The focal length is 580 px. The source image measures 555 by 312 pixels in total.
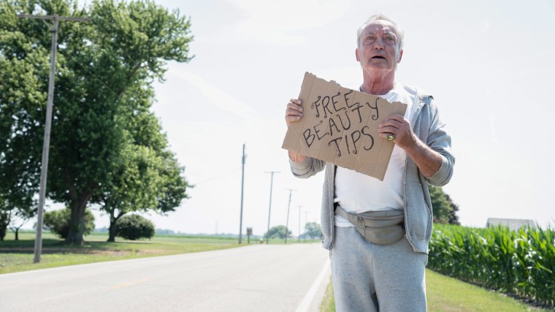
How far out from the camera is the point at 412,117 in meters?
2.69

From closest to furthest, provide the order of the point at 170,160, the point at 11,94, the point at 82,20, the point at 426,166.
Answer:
the point at 426,166
the point at 82,20
the point at 11,94
the point at 170,160

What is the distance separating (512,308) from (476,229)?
872 cm

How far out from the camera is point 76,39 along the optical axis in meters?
33.6

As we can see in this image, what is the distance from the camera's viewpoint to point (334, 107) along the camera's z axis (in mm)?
2773

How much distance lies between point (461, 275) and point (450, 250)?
851 mm

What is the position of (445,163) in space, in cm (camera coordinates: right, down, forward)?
(72, 3, 250)

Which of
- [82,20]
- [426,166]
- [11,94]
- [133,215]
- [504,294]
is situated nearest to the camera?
[426,166]

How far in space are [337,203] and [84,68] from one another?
3122 centimetres

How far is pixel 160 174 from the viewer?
42.2m

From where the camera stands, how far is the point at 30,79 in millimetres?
29000

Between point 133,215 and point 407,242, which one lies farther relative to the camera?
point 133,215

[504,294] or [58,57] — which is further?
[58,57]

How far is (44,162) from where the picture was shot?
19.2m

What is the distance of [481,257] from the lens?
15.9m

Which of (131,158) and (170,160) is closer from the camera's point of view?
(131,158)

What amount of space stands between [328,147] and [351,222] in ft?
1.22

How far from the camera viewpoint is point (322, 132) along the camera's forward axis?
278 cm

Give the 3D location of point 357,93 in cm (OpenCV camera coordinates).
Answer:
(37, -29, 268)

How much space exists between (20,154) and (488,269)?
24.7m

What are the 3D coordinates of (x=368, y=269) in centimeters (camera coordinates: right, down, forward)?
(40, 50, 256)

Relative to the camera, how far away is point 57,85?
31.1 metres

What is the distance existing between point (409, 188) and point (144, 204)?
1320 inches
